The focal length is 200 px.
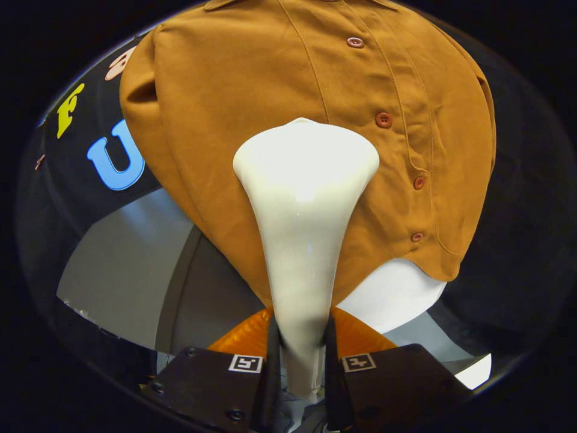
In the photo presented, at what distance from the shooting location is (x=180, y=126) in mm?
139

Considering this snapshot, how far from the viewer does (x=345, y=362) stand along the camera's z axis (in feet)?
0.185

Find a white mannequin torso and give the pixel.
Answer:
(395, 295)

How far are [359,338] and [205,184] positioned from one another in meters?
0.170

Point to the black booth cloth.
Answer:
(515,210)

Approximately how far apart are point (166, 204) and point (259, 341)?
26.9cm

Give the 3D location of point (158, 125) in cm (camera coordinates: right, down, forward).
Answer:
(-12.7, -10.0, 13.8)

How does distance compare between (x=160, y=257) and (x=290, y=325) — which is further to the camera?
(x=160, y=257)

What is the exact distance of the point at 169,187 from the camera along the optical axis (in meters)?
0.173

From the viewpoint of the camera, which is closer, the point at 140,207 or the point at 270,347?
the point at 270,347

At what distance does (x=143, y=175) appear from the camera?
66.1 centimetres

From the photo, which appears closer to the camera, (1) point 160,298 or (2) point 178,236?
(1) point 160,298

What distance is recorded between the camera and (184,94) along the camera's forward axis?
0.127 m

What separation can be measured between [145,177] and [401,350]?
94.6cm

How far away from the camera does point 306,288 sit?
10.8 cm

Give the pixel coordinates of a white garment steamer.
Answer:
[305,199]

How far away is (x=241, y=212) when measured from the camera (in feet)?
0.551

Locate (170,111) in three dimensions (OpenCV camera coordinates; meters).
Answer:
(-0.110, -0.111, 0.131)

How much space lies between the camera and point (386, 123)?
0.145 meters

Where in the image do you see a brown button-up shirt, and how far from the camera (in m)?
(250,108), 0.136 m

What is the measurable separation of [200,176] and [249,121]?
0.067 m
